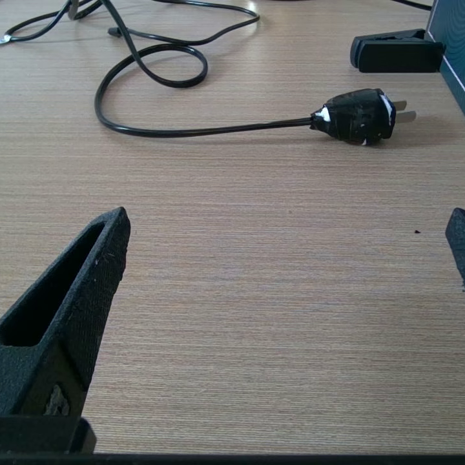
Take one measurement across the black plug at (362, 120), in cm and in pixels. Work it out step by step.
Physical span ≈ 2.9 cm
Endpoints: (355, 91), (368, 144)
Span in pixels = sqrt((368 - 355)^2 + (144 - 91)^2) = 55 px
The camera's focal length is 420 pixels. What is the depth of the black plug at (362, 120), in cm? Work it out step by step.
Depth = focal length * physical span / span in pixels = 420 * 2.9 / 55 = 22.1 cm
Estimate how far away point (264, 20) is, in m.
0.382
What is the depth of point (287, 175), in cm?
22.1
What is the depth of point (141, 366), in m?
0.150
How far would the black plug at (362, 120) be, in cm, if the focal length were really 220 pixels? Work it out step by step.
Depth = focal length * physical span / span in pixels = 220 * 2.9 / 55 = 11.6 cm
